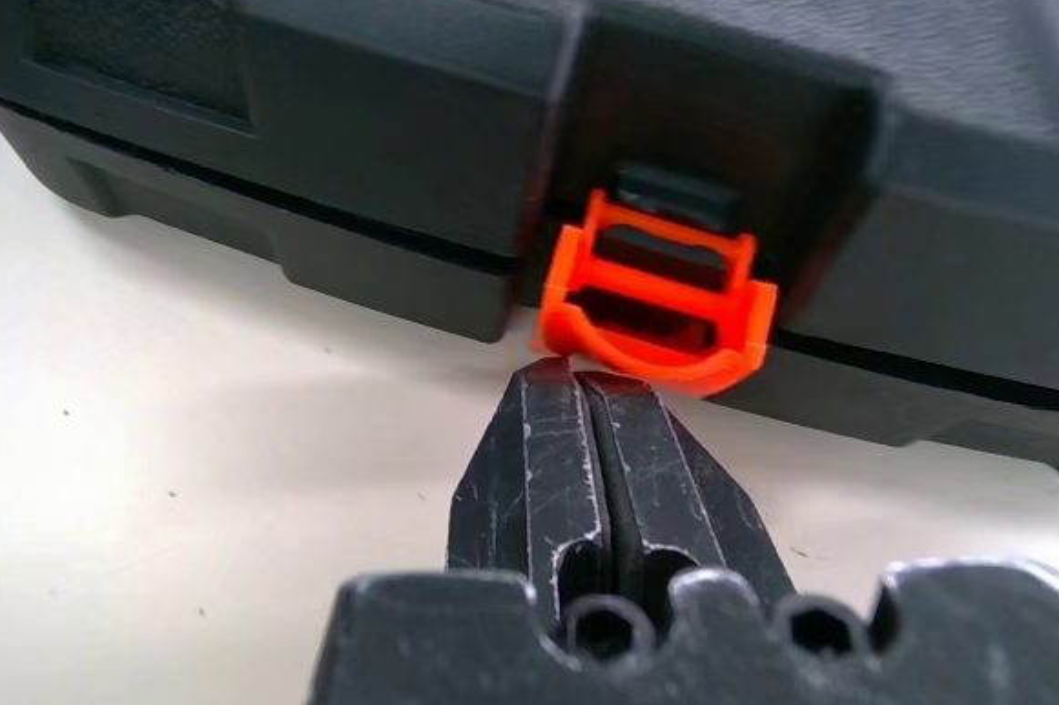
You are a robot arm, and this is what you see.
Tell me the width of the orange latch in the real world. 1.1 inches
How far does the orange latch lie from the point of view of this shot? 3.5 inches
